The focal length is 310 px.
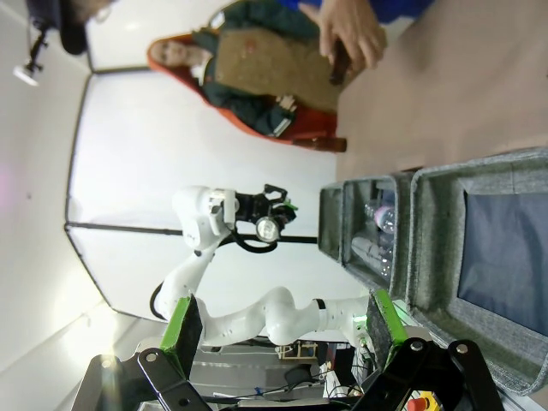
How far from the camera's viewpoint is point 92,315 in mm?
2085

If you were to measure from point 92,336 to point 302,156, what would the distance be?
81.59 inches

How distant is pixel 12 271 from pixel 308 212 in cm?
175.2

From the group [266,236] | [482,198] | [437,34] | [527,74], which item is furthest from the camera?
[266,236]

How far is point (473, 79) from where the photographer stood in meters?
0.380

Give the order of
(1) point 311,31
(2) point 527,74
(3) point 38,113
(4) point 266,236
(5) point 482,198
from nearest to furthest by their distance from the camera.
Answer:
1. (2) point 527,74
2. (5) point 482,198
3. (4) point 266,236
4. (1) point 311,31
5. (3) point 38,113

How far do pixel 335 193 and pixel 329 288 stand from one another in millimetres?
798

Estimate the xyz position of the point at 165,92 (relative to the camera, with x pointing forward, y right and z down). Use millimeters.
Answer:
(1471, -564, -614)

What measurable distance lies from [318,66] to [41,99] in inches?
70.57

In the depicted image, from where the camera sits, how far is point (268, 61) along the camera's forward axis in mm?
1138

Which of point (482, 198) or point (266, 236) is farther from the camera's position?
point (266, 236)

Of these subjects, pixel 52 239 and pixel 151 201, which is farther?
pixel 52 239

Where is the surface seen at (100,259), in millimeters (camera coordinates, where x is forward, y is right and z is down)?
(1614, -1015, 282)

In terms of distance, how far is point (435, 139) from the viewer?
1.666 ft

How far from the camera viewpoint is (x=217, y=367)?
3.525 m

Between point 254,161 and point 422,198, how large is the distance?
116.2cm

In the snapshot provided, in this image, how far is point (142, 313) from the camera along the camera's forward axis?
6.325 ft

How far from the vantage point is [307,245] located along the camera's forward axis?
62.24 inches

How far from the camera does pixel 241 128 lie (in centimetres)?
144.0

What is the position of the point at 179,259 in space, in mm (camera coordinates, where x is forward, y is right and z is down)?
(1657, -526, 267)

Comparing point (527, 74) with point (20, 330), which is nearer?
point (527, 74)

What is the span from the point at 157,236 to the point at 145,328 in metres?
1.838

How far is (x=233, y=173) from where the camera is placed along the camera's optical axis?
5.027 ft
